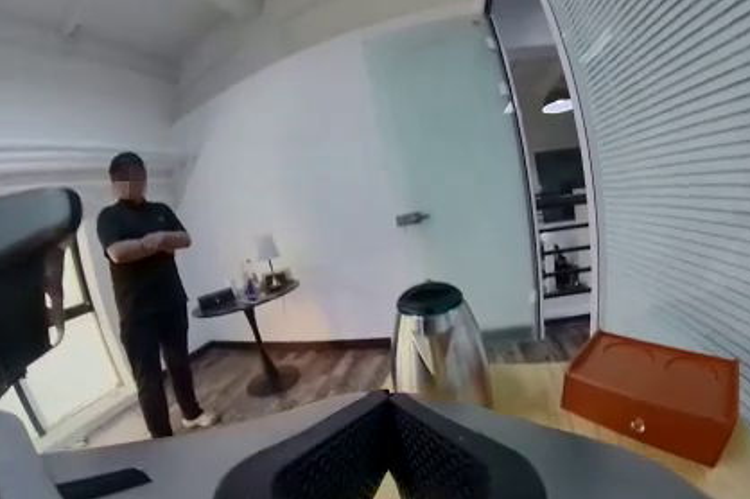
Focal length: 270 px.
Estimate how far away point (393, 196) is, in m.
1.85
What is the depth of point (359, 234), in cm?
197.1
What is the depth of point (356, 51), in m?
1.69
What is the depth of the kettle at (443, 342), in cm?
36.6
